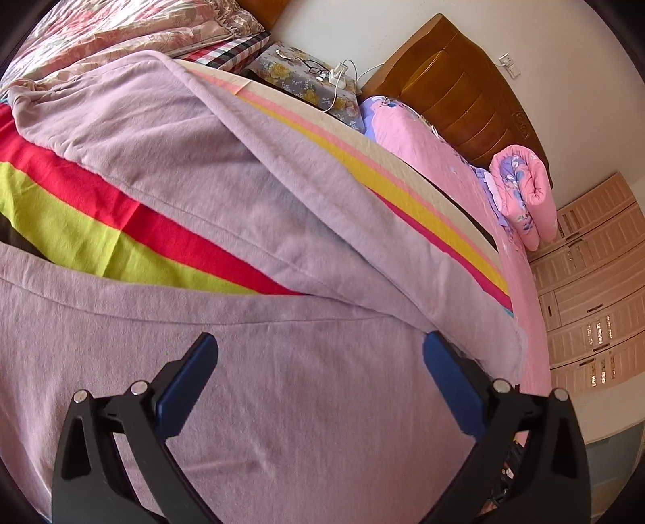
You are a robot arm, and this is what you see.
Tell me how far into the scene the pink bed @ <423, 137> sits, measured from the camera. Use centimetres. 91.8 cm
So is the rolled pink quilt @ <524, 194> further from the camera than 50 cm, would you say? yes
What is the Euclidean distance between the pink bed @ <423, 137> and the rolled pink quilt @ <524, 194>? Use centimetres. 72.9 cm
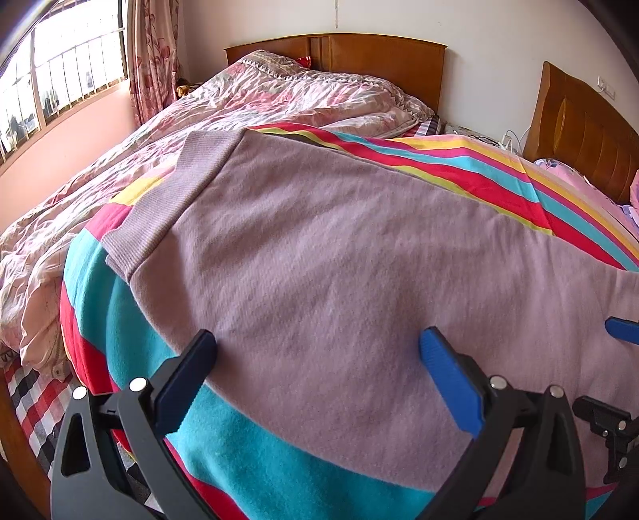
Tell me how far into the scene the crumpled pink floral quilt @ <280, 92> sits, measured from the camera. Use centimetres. 107.9 cm
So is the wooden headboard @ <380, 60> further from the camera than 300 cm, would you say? no
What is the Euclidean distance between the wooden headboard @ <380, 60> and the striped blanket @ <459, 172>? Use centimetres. 133.0 cm
